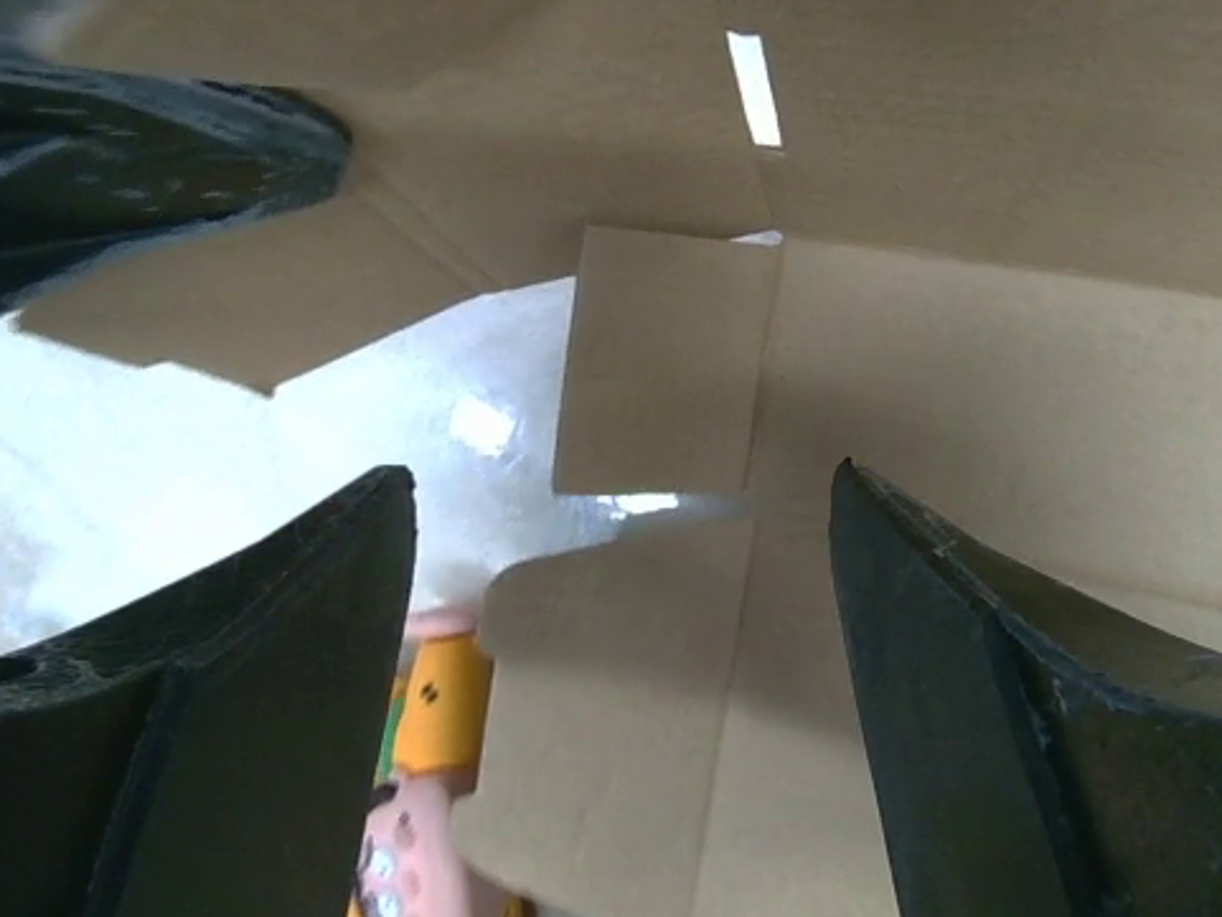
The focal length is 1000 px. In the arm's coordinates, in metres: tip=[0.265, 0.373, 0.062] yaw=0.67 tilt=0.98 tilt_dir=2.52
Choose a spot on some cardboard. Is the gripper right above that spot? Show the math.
Cardboard: at (1078, 3)
Spot straight below the gripper: (690, 475)
Offset right in the image: about 0.063 m
Offset up in the image: about 0.051 m
Image right, in the arm's axes = (cos(yaw), sin(yaw)) = (cos(0.67), sin(0.67)) = (0.784, 0.621)
Image up, in the arm's axes = (-sin(yaw), cos(yaw)) = (-0.621, 0.784)
Move = offset right * image right + offset up * image up = 0.063 * (0.784, 0.621) + 0.051 * (-0.621, 0.784) = (0.018, 0.079) m
New position = tip + move = (0.265, 0.373) + (0.018, 0.079) = (0.283, 0.452) m
Distance to move = sqrt(0.018^2 + 0.079^2) = 0.081 m
Lined up (within 0.02 m)? 0.081 >= 0.02, so no
